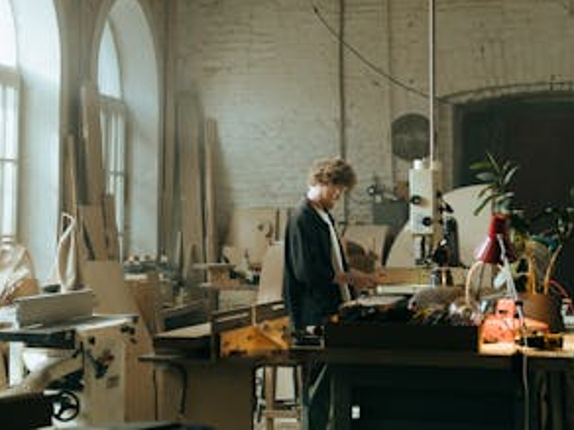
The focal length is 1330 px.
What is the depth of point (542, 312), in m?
6.00
